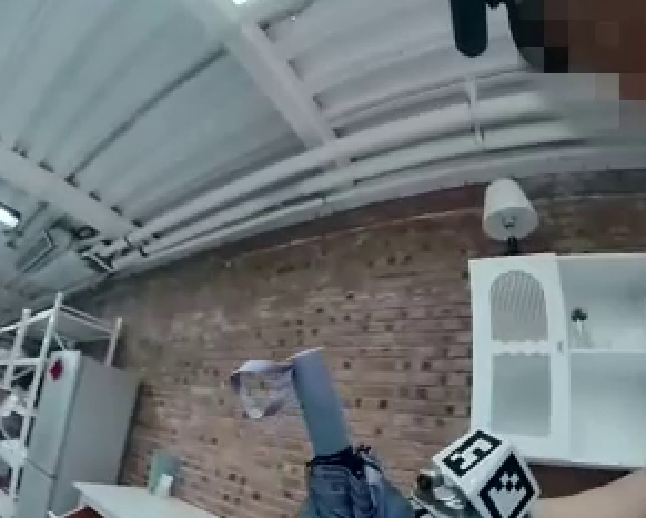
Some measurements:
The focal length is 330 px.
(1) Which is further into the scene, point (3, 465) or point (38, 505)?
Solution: point (3, 465)
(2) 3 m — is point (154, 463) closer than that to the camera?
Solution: yes
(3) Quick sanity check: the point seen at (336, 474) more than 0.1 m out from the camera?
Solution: yes
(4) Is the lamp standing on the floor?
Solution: No, it's on top of the cabinet.
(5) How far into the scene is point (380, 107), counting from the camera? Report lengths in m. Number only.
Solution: 1.98
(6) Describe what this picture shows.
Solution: A tilted view of a room with a brick wall, a pale ceiling with beams and pipes, a white cabinet with a lamp on top, a grey fridge-like unit beside white shelving, and a cube with black-and-white markers near an arm.
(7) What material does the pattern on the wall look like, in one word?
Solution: Brick
